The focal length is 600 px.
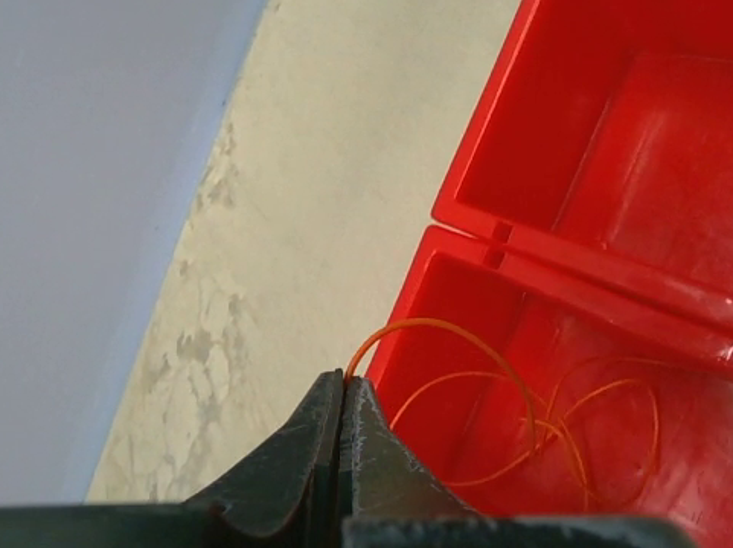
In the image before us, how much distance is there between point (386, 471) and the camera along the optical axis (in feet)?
0.282

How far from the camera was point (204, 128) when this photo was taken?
51.0 cm

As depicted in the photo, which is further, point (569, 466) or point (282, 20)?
point (282, 20)

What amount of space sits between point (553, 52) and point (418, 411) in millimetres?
159

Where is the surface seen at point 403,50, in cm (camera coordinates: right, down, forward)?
(2.3, -14.0, 37.5)

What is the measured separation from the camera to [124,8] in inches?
17.94

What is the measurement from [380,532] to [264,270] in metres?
0.397

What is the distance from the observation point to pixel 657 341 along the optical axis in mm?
171

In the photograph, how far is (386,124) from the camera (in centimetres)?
37.2

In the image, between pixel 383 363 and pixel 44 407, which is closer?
pixel 383 363

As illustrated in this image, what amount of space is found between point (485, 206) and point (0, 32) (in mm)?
374

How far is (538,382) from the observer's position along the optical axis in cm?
27.1

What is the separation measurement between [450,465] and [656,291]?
0.494 feet

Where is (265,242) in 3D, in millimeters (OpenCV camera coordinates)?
(-72, -22, 428)

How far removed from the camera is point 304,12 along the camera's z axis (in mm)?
452

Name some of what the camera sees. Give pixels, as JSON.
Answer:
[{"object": "thin orange cable", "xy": [433, 323]}]

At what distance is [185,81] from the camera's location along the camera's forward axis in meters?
0.500

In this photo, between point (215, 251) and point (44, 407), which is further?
point (44, 407)
